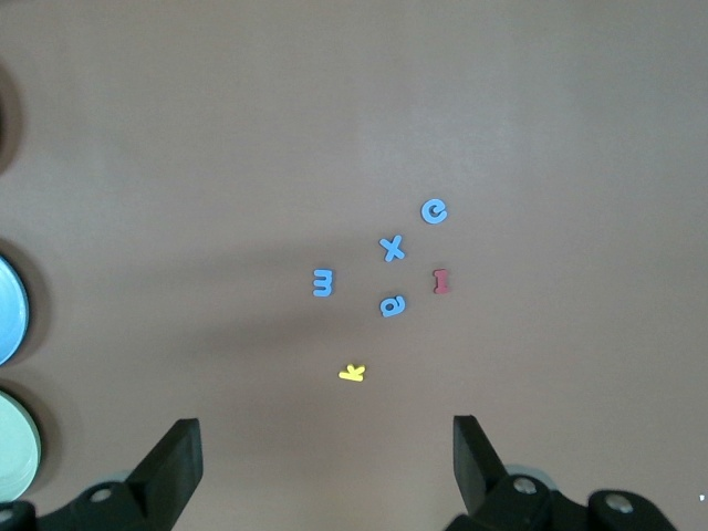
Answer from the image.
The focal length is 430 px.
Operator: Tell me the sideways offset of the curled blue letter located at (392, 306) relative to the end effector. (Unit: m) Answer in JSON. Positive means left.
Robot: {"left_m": -0.063}
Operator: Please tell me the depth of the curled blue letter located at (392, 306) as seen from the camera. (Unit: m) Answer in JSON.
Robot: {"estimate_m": 0.583}
